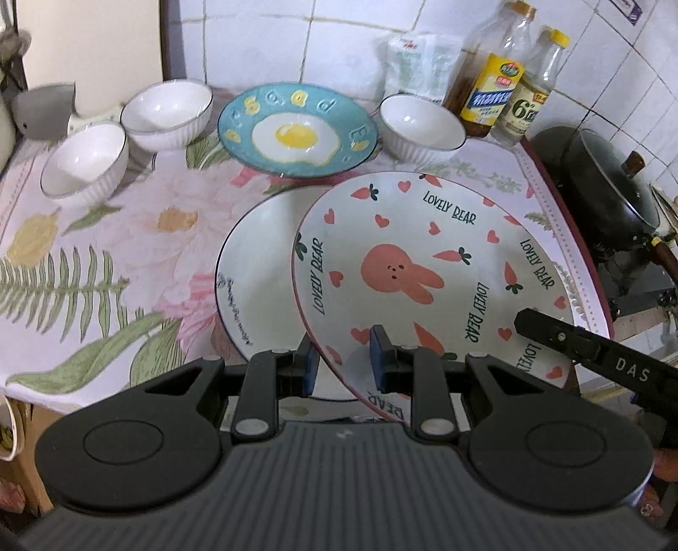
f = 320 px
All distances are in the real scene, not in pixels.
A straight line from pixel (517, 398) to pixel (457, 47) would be 49.2 cm long.
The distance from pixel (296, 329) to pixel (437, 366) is 19.4 cm.
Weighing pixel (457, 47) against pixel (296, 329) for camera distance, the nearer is pixel (296, 329).
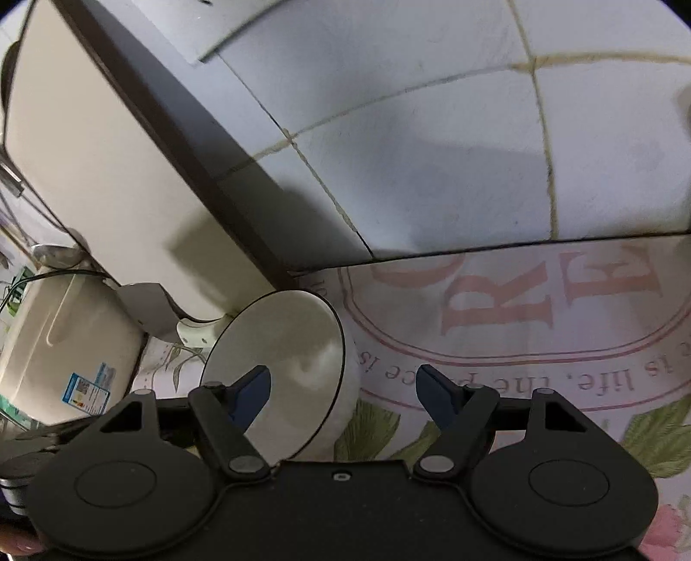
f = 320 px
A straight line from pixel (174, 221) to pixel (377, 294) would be 16.6 cm long.
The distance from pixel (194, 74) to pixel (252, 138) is 6.3 cm.
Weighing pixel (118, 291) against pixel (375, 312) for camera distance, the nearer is pixel (375, 312).
